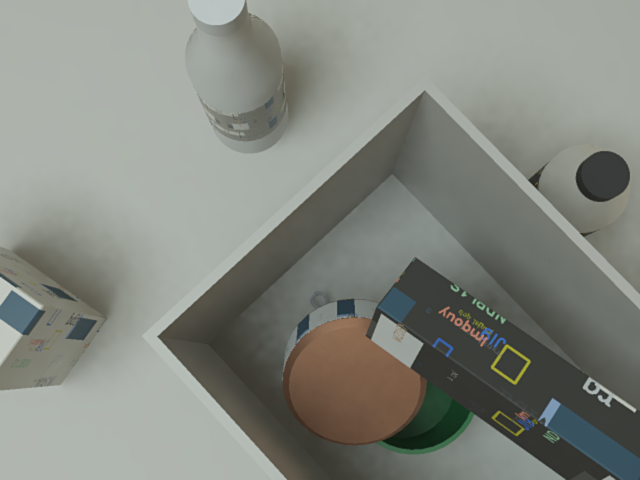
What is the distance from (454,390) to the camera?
49.7cm

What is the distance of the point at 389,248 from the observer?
2.261 ft

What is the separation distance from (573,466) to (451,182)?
0.192 m

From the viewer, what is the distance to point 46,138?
70.3 centimetres

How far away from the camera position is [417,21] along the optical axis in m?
0.716

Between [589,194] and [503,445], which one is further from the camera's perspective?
[503,445]

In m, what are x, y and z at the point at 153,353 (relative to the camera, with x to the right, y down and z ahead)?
(-0.124, 0.085, 0.682)

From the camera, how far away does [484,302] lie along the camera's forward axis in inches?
26.93

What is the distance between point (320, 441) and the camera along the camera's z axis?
670 millimetres

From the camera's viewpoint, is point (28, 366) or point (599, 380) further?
point (599, 380)

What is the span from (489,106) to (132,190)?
28.2cm

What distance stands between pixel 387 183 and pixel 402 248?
0.051 meters

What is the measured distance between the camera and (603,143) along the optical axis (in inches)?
27.68

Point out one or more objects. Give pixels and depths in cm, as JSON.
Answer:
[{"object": "bottle", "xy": [237, 74], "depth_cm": 54.0}]

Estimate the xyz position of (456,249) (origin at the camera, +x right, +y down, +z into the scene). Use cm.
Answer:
(10.3, 0.7, 68.9)

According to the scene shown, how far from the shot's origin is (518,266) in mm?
599

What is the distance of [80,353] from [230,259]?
0.829 feet

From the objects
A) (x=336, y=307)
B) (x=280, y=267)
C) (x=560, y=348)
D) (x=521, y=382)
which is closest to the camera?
(x=521, y=382)
